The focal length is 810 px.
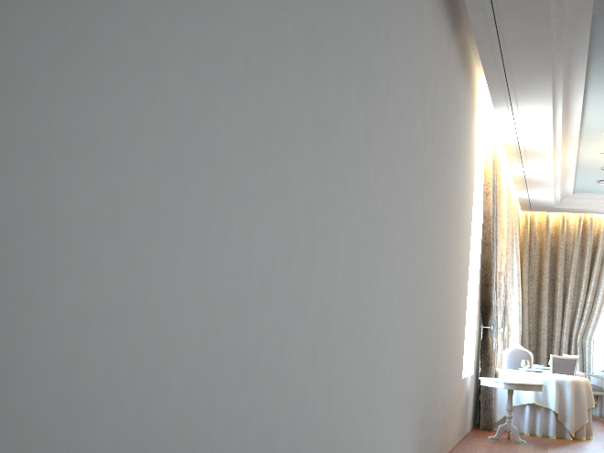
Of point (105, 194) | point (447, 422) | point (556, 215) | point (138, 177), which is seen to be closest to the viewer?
point (105, 194)

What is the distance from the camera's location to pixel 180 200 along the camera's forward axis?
2.40 metres

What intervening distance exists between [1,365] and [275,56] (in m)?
1.83

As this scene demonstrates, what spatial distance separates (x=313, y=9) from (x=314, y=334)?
1.47m

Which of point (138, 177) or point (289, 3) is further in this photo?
point (289, 3)

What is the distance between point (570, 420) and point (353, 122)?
835cm

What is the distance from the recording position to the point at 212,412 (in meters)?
2.70

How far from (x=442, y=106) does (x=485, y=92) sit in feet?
12.9

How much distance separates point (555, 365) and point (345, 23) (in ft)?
34.2

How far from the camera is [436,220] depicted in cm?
732

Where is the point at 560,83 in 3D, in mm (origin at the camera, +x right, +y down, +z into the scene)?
(2829, -1563, 8983)

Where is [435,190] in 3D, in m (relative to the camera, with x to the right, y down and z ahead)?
(1.17, -0.31, 7.18)

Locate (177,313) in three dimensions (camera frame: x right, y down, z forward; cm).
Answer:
(-37, 26, 242)

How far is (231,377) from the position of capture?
9.31ft

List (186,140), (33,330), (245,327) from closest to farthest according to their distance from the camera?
(33,330) < (186,140) < (245,327)

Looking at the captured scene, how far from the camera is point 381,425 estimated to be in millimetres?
5387

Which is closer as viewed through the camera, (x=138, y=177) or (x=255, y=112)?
(x=138, y=177)

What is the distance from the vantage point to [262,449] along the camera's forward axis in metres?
3.18

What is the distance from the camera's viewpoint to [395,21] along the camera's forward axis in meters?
5.24

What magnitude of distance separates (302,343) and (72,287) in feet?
6.13

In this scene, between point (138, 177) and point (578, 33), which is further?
point (578, 33)

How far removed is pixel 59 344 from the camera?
6.03ft

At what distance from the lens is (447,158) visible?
787 centimetres
